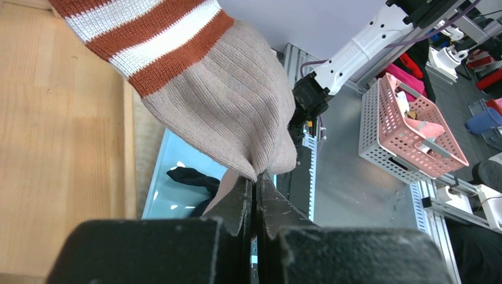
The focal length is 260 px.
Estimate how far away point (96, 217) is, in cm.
39.5
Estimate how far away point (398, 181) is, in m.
0.755
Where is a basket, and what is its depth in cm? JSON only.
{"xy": [391, 140], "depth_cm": 64.0}
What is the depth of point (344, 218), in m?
0.604
